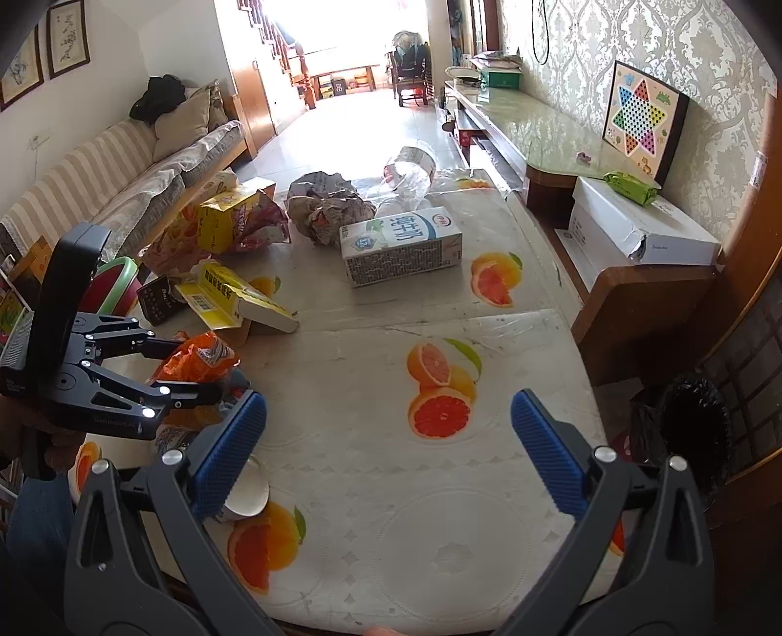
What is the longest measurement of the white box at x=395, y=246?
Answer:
10.8 cm.
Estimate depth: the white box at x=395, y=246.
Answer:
25.7 cm.
